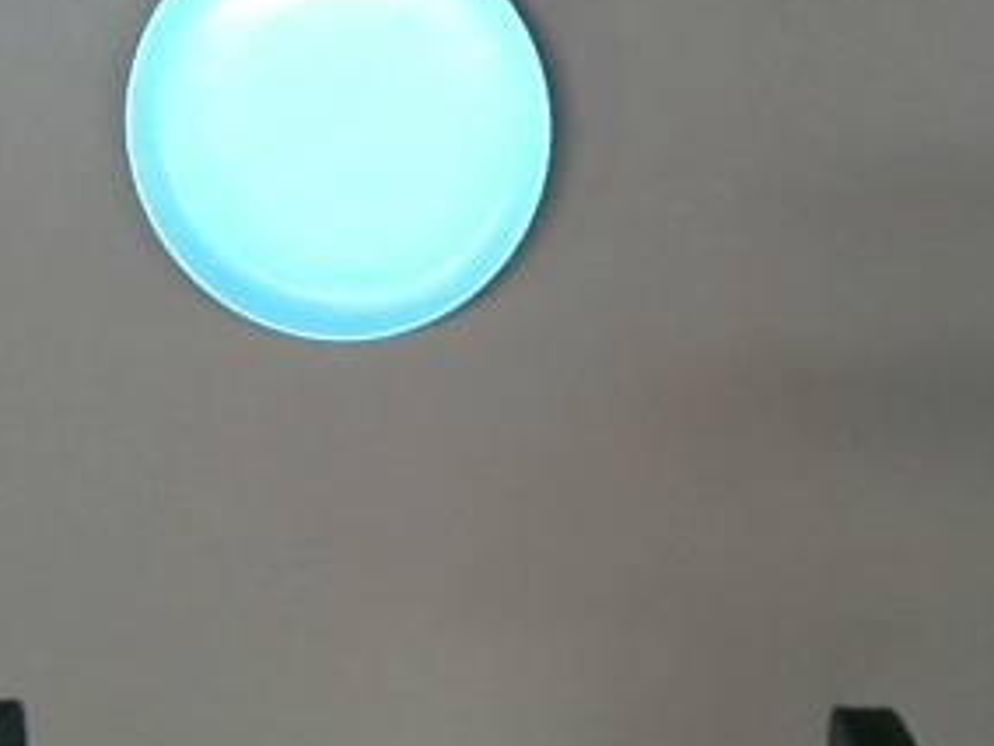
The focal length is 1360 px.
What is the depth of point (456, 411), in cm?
62.3
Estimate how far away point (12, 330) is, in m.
0.631
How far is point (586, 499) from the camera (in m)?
0.626
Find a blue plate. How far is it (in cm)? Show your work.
Position in the image: (341, 124)
Opposite edges: (127, 124), (551, 124)
Apparent size = 551 − 127 = 424 px
Physical size ≈ 18.6 cm
Distance from the camera = focal length × physical size / apparent size = 1360 × 18.6 / 424 = 59.7 cm
